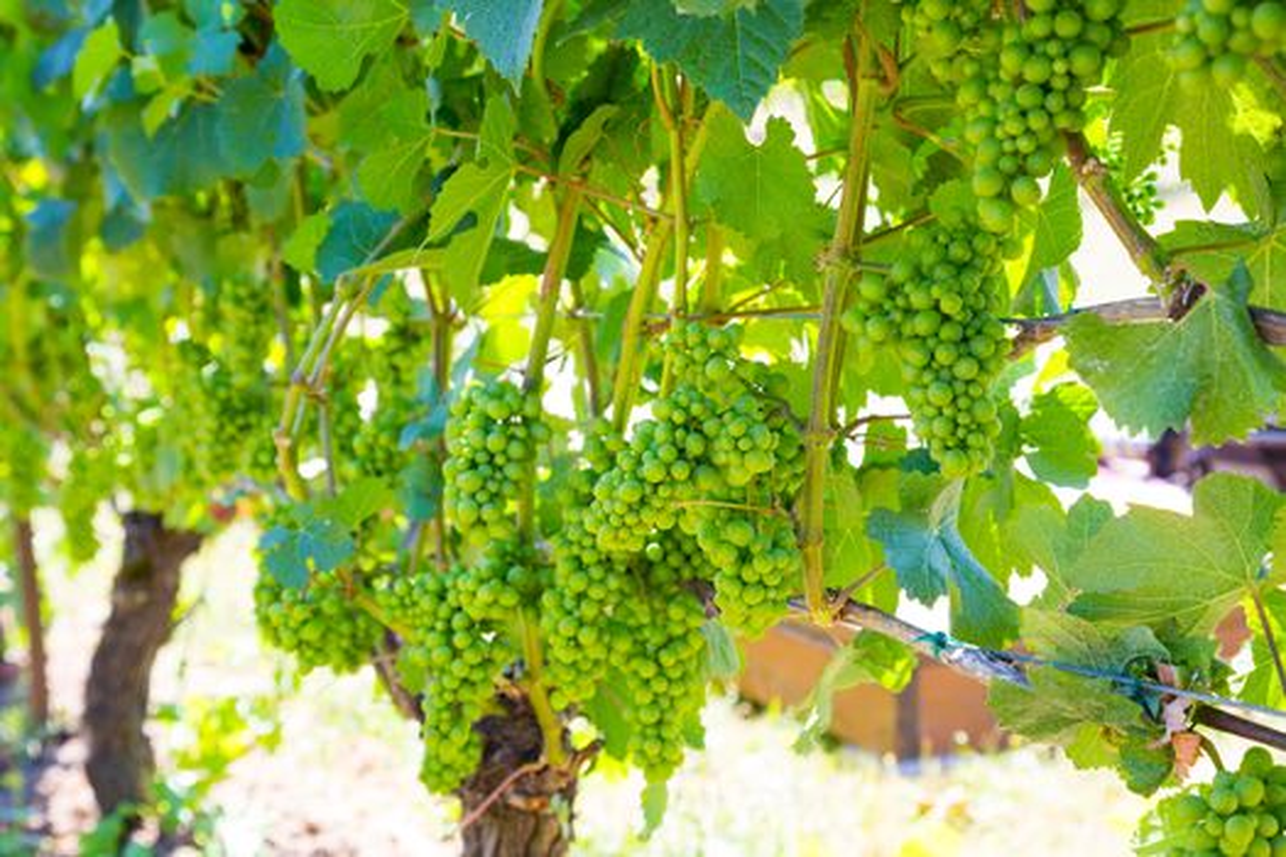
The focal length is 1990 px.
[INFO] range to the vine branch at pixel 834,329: 39.9 inches.
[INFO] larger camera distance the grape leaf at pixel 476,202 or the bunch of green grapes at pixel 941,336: The grape leaf.
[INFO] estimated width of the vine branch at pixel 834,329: 0.4 inches.
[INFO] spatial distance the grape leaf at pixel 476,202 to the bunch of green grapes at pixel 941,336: 12.7 inches.
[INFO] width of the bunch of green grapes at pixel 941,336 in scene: 2.7 inches.
